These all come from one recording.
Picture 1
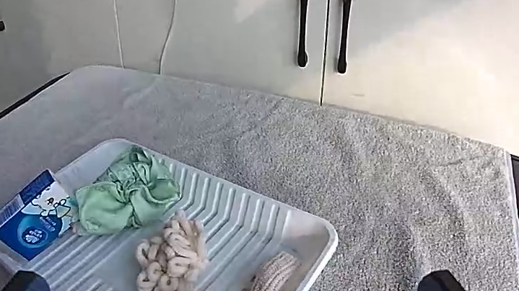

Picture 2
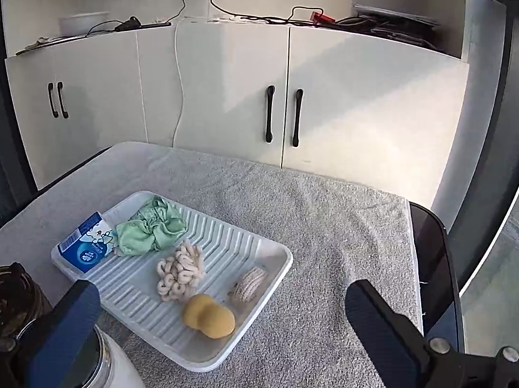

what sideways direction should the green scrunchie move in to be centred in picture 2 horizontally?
right
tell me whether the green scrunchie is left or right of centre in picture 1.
left
